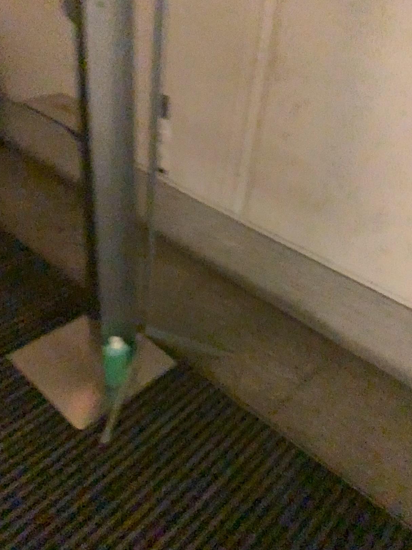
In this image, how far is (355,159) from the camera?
5.36ft

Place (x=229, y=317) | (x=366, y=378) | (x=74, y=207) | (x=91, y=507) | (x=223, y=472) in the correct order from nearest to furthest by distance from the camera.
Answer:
(x=91, y=507)
(x=223, y=472)
(x=366, y=378)
(x=229, y=317)
(x=74, y=207)

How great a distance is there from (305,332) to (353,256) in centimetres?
38

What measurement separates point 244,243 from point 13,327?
0.88 meters

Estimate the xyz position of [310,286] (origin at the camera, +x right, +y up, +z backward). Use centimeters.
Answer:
(38, -4, -197)

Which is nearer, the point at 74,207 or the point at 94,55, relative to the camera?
the point at 94,55

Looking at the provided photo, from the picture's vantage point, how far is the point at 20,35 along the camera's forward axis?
238cm

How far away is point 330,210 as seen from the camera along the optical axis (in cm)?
177

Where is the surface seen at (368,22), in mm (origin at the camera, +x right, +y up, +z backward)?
(434, 672, -1429)

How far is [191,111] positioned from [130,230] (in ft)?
1.66

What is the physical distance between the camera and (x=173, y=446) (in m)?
1.56

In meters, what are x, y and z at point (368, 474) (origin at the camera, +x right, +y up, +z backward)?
(0.46, -0.56, -1.56)

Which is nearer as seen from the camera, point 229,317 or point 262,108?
point 262,108

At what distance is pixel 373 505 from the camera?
1490mm

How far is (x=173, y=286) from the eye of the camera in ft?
7.03

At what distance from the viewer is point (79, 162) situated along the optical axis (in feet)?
4.33

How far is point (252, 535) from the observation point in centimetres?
138

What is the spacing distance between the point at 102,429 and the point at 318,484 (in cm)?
62

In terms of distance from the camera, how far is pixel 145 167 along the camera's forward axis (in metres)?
2.23

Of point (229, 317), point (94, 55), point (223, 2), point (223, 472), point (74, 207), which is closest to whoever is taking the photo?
point (94, 55)

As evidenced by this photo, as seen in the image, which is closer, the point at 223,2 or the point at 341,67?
the point at 341,67

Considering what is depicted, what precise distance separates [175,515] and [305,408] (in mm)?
534

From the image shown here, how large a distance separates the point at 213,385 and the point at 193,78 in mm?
1053
